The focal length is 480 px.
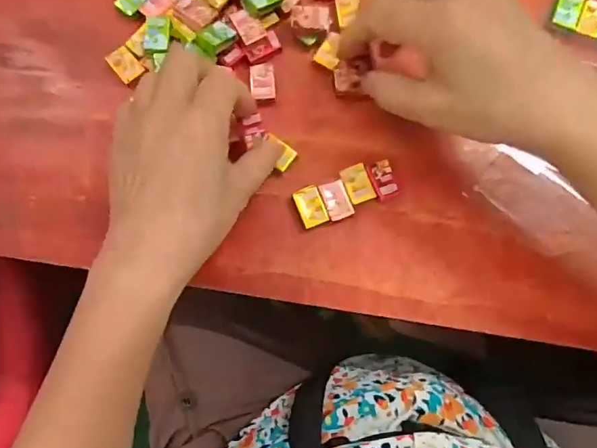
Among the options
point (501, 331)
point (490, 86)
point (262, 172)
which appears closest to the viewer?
point (490, 86)

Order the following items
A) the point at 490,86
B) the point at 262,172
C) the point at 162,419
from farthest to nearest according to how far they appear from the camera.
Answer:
the point at 162,419 → the point at 262,172 → the point at 490,86

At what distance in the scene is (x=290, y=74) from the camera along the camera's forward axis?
33.9 centimetres

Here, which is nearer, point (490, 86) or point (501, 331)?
point (490, 86)

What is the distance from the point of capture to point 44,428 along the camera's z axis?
0.227 meters

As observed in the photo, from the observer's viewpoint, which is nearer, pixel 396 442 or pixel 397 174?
pixel 396 442

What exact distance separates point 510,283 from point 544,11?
0.627 ft

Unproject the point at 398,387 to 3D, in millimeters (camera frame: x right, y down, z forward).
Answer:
(72, 119, 347)

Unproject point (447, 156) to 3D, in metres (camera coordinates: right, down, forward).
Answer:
(0.101, -0.045, 0.337)

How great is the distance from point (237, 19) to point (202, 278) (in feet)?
0.580

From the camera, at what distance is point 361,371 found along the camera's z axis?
1.277ft

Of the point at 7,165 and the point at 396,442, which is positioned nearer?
the point at 396,442

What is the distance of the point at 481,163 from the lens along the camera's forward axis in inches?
13.29

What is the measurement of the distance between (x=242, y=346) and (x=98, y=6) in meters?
0.276

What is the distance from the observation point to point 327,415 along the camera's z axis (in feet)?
1.109

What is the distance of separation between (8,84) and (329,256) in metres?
0.260

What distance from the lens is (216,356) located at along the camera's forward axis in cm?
36.9

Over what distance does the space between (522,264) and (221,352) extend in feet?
0.741

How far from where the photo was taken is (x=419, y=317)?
12.38 inches

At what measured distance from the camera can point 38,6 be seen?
340 millimetres

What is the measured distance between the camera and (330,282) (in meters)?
0.314

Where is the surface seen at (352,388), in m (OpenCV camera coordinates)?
(0.041, 0.127, 0.365)

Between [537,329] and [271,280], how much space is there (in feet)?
0.569
